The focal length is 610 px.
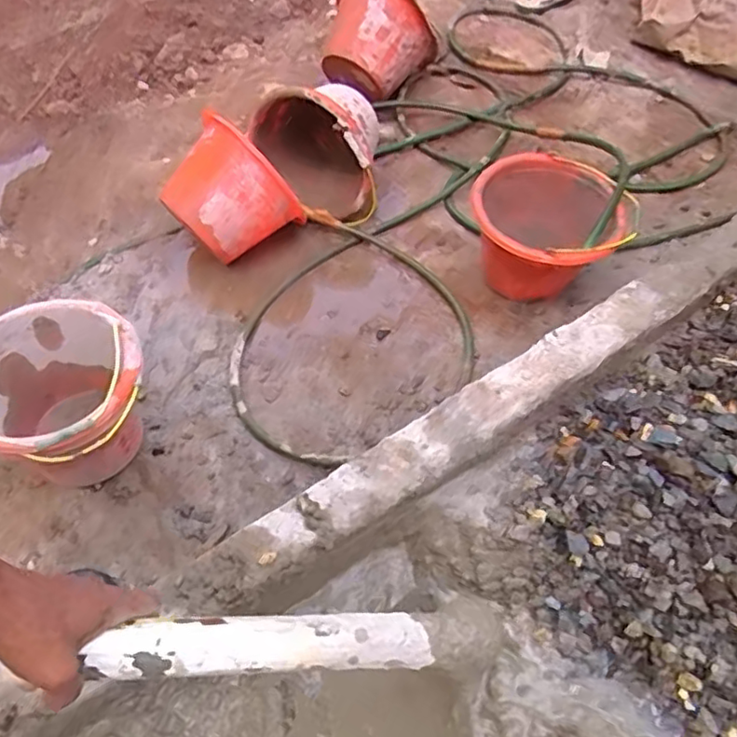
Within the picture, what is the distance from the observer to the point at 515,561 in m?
0.789

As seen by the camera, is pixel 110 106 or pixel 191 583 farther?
pixel 110 106

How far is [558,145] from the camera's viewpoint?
1.373 meters

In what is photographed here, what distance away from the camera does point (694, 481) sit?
794 millimetres

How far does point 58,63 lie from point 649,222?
151.8 centimetres

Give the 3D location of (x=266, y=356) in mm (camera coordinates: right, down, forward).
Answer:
(-190, -21, 1145)

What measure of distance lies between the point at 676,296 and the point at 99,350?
91.3cm

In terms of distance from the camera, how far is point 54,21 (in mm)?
1693

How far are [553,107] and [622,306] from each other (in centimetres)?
83.0

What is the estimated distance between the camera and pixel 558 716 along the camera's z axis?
70.4 cm

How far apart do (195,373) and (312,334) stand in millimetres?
230

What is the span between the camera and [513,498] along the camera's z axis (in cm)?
80.8

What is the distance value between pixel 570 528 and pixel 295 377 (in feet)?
1.818

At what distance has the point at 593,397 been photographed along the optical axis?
93.5cm

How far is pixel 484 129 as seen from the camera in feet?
4.876

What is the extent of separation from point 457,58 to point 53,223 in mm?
1069

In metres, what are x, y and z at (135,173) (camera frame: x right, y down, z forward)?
(-0.517, -0.429, 1.381)

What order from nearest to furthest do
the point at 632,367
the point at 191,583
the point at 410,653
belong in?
the point at 410,653
the point at 191,583
the point at 632,367

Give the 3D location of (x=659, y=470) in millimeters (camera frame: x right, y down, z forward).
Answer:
(387, 138, 805)

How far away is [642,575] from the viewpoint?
28.94 inches

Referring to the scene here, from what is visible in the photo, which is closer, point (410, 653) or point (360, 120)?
point (410, 653)

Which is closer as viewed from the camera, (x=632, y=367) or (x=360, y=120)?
(x=632, y=367)

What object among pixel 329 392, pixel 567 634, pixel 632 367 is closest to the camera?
pixel 567 634
